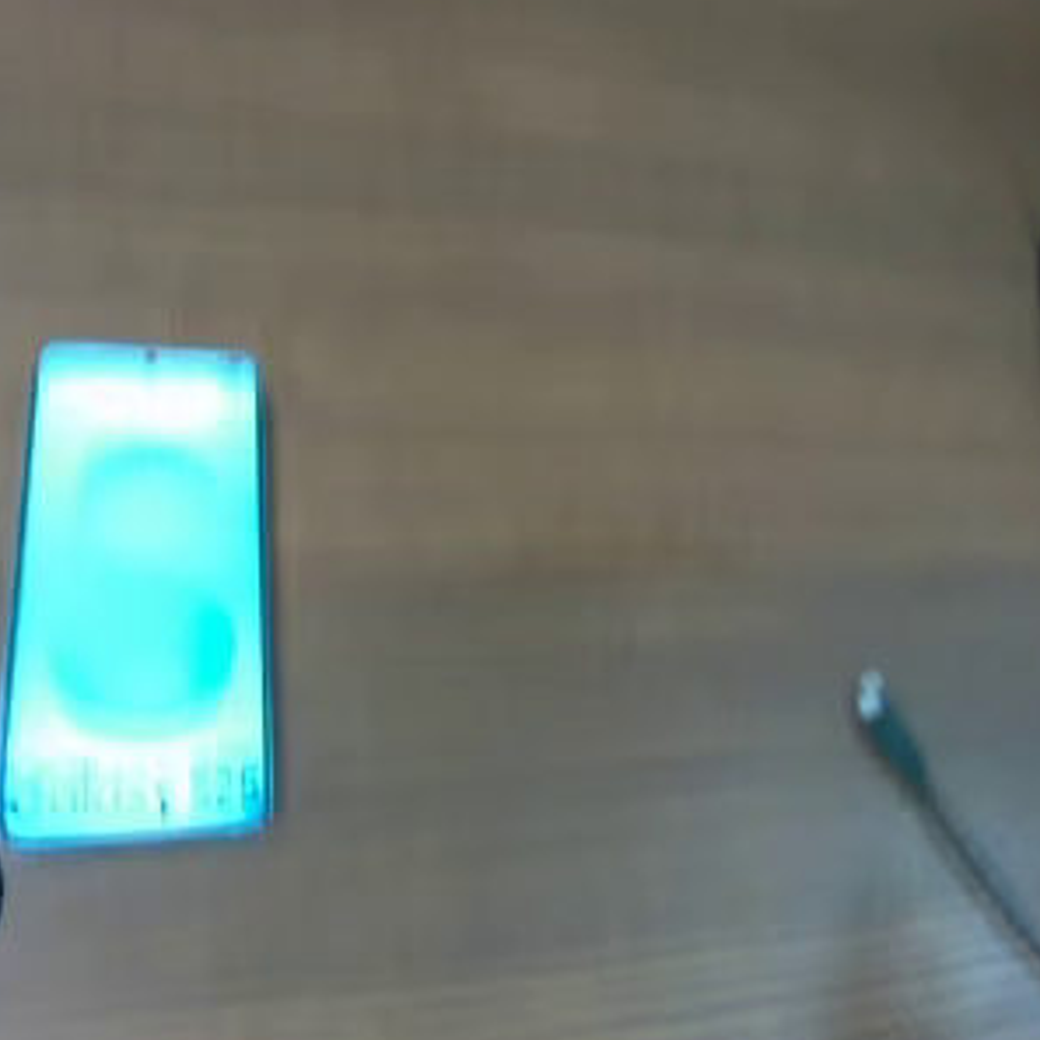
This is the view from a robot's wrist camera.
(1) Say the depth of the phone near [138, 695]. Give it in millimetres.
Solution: Roughly 315 mm
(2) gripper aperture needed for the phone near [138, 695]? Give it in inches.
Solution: Roughly 2.7 in
